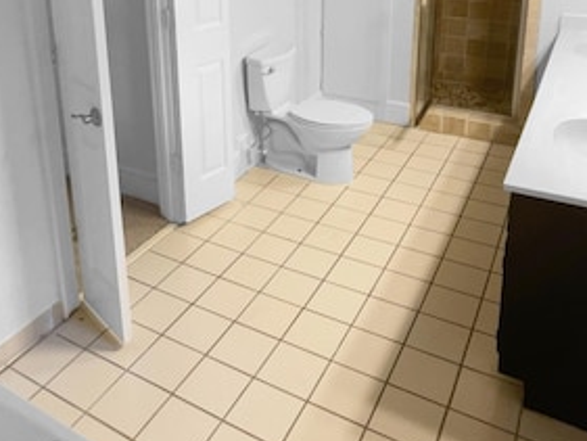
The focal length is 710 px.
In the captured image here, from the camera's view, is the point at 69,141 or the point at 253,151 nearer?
the point at 69,141

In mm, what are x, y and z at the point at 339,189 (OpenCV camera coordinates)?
(233, -173, 4076)

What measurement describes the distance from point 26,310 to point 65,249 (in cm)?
28

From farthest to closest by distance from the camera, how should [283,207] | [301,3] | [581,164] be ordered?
[301,3] > [283,207] > [581,164]

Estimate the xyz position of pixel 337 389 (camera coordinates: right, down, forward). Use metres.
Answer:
(0.14, 0.59, 2.51)

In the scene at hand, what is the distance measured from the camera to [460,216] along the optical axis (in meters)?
3.78

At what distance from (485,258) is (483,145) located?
1.44 metres

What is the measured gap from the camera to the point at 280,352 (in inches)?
106

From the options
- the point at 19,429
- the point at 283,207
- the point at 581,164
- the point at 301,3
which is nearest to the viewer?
the point at 19,429

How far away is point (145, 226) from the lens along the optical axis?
3552 mm

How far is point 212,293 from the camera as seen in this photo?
9.96 feet

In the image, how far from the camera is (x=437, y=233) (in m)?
3.60

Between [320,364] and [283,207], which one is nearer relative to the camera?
[320,364]

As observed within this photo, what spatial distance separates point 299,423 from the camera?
7.68ft

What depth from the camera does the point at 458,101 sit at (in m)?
5.24

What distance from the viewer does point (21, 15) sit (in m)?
2.23

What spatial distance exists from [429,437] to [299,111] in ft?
7.20

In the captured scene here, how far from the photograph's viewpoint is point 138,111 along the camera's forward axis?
3683 mm

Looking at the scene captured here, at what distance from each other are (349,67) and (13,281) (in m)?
3.04

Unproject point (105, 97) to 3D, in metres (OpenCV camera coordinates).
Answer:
(-0.61, -0.40, 2.23)

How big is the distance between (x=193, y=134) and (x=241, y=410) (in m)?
1.54

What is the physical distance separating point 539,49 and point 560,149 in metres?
2.17
